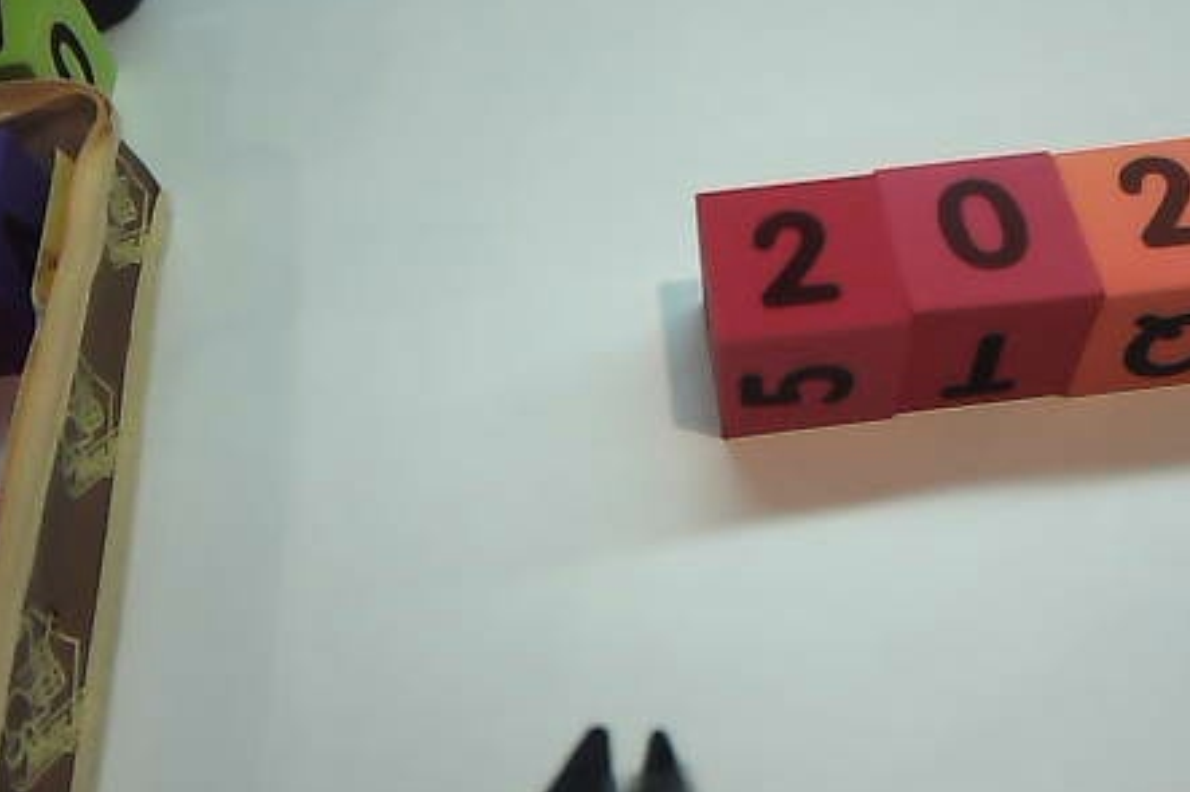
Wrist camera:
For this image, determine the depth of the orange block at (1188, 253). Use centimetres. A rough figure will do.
Around 32 centimetres.
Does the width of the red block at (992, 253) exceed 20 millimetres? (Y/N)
Y
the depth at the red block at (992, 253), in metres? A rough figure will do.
Somewhere near 0.32 metres.
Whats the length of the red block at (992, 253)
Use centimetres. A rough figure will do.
7 centimetres, roughly.
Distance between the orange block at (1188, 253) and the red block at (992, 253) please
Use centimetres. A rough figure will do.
roughly 5 centimetres
